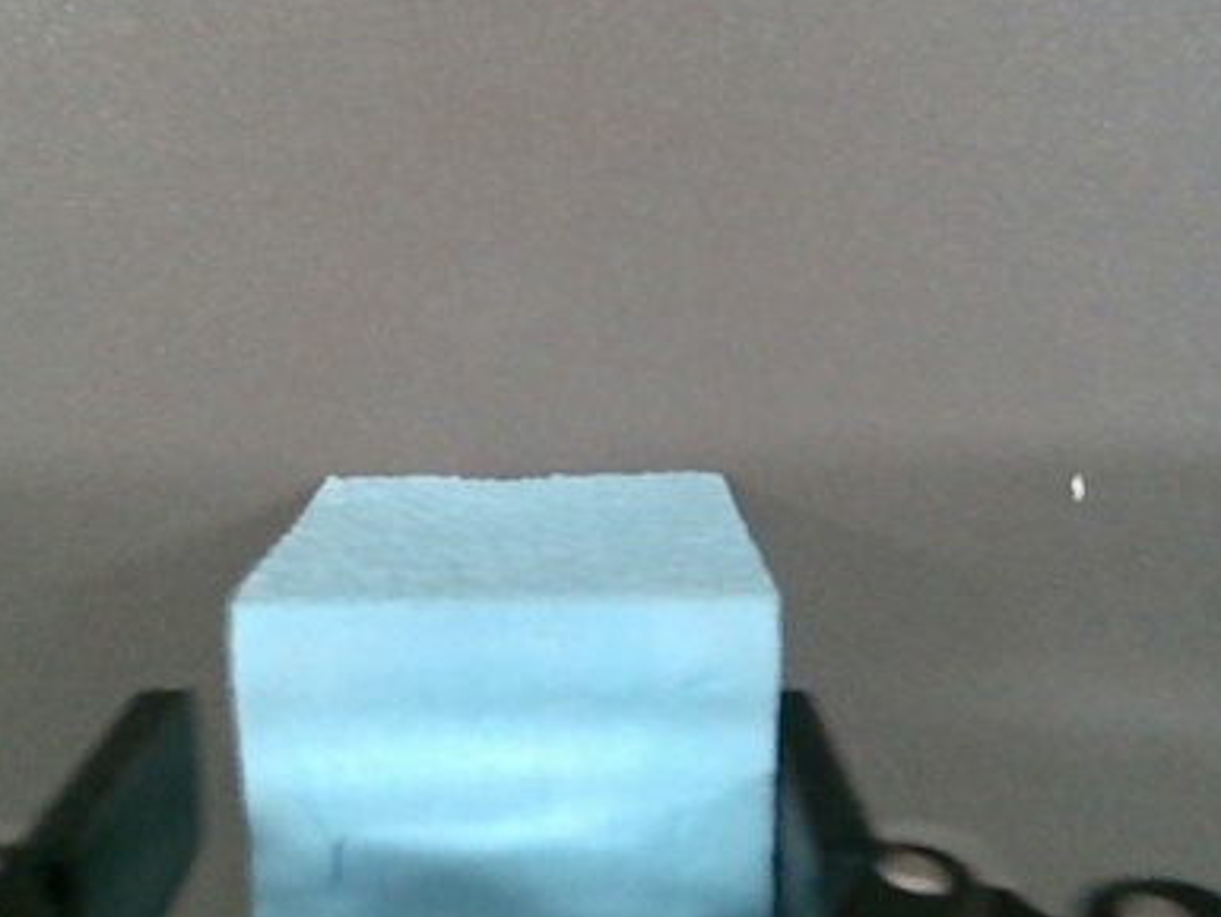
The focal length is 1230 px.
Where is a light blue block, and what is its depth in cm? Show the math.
Location: (509, 683)
Endpoints: (242, 775), (772, 775)
Apparent size = 772 - 242 = 530 px
True size: about 5.6 cm
Depth = focal length * true size / apparent size = 1230 * 5.6 / 530 = 13.0 cm
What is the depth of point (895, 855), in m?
0.119
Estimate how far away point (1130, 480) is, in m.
0.185
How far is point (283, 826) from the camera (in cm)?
12.9
